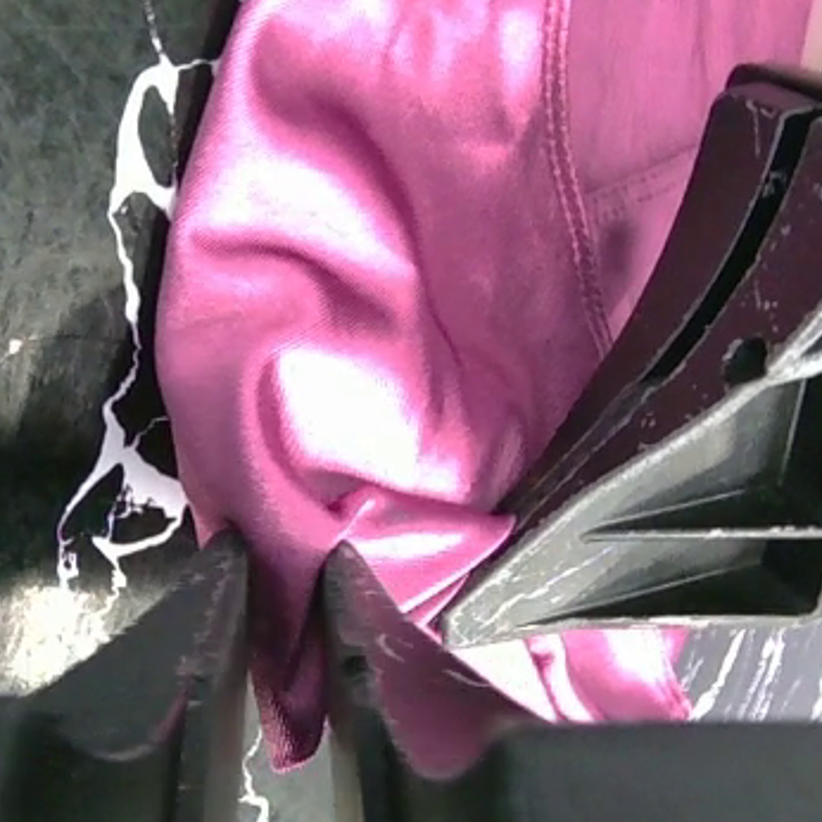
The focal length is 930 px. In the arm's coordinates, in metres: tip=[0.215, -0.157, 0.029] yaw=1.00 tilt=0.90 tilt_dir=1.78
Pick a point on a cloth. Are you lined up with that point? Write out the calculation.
Cloth: at (476, 65)
Where the gripper would land if lowered vertically: (291, 563)
Gap right in the picture ≈ 0.062 m
Gap up in the picture ≈ 0.081 m
Picture right, in the arm's axes = (cos(yaw), sin(yaw)) = (cos(1.00), sin(1.00)) = (0.540, 0.841)
Picture up, in the arm's axes = (-sin(yaw), cos(yaw)) = (-0.841, 0.540)
Move = gap right × picture right + gap up × picture up = 0.062 × (0.540, 0.841) + 0.081 × (-0.841, 0.540) = (-0.035, 0.096) m
New position = tip + move = (0.215, -0.157) + (-0.035, 0.096) = (0.180, -0.061) m
Distance to move = √((-0.035)² + 0.096²) = 0.102 m
Lined up (within 0.02 m)? 0.102 ≥ 0.02, so no
